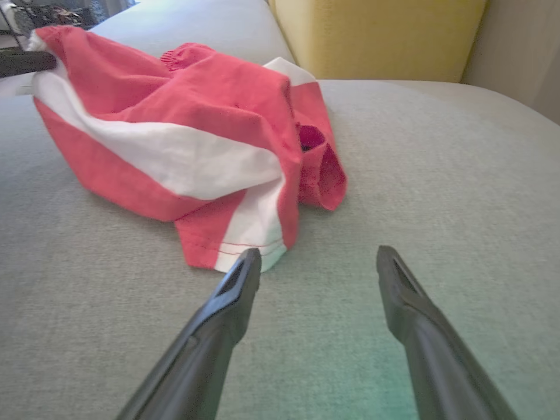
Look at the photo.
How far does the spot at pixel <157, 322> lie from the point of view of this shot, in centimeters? 14.9 cm
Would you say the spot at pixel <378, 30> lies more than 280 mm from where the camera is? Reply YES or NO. YES
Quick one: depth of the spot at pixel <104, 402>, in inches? 5.0 in
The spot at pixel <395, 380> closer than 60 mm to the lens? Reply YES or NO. NO
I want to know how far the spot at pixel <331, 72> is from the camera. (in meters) 0.547 m
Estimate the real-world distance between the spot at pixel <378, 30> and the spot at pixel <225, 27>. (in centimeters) 40.6 cm
